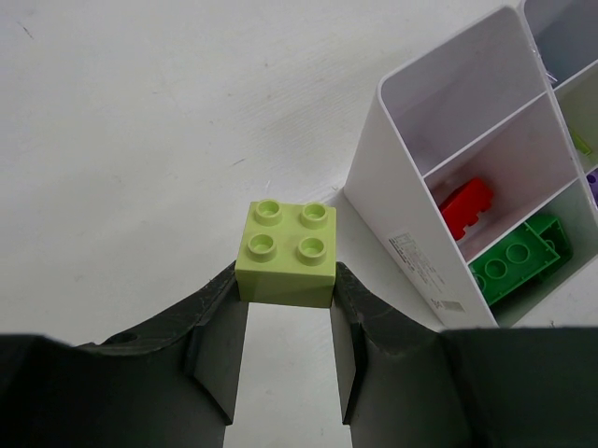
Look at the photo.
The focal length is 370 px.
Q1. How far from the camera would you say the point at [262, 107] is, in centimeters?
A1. around 31.8 centimeters

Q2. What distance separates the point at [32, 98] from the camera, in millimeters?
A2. around 307 millimeters

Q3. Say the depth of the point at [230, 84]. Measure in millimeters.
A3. around 322 millimeters

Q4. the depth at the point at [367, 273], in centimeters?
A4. around 28.4 centimeters

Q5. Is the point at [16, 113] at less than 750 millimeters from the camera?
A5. yes

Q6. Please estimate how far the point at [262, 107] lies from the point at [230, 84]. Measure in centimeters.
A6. around 3.7 centimeters

